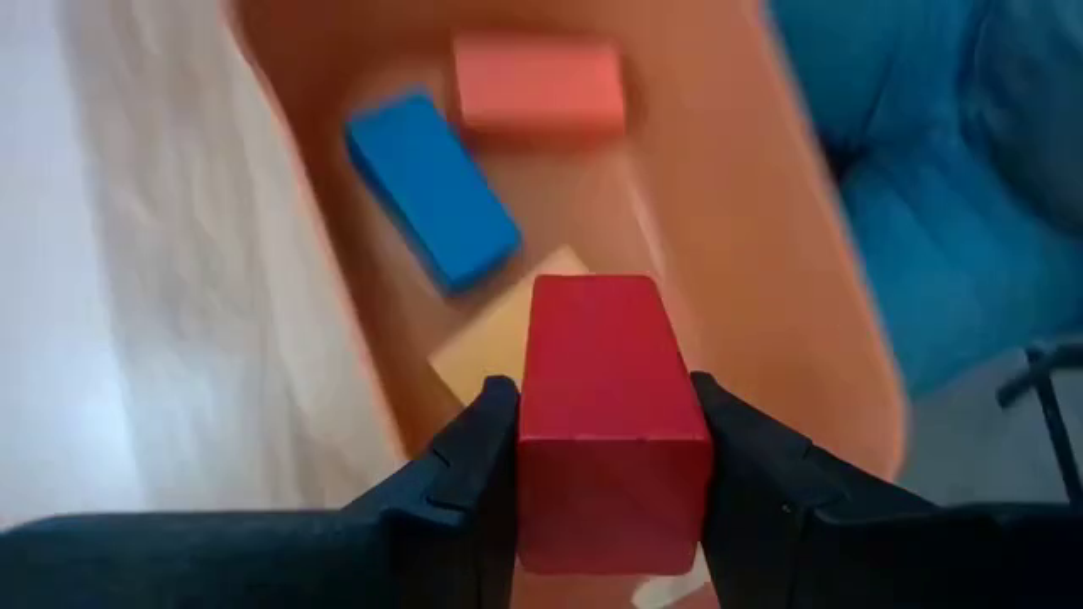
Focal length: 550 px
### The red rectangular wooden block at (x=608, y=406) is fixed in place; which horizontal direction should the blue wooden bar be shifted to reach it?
right

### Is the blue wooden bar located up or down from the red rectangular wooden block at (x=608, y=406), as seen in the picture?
up

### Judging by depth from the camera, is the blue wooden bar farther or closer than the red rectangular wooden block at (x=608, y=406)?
farther

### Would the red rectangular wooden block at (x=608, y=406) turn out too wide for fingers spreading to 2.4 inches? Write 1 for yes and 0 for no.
0

